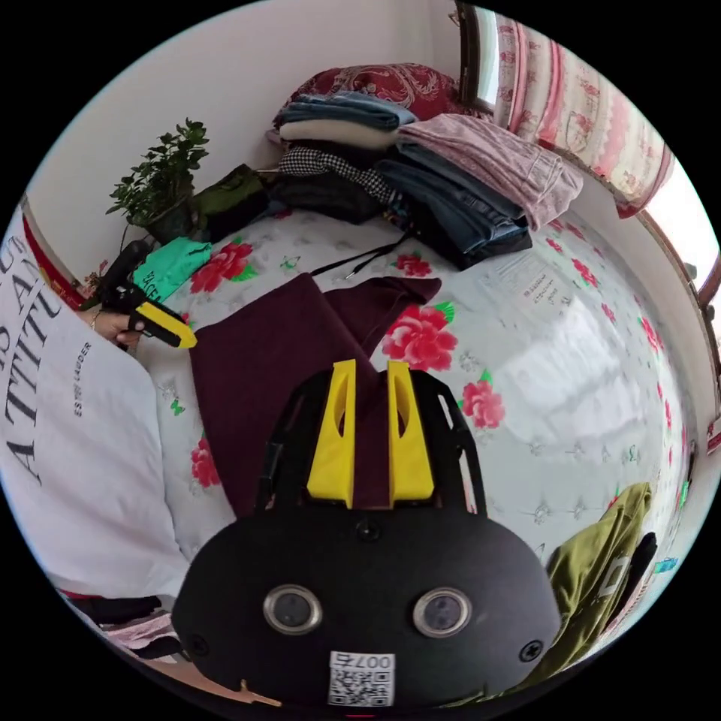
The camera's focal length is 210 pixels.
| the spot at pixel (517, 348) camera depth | 19.5 inches |
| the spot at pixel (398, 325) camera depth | 20.9 inches |
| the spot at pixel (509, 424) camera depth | 16.4 inches |
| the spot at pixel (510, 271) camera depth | 24.4 inches |
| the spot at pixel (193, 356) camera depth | 18.9 inches |
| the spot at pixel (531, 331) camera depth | 20.3 inches |
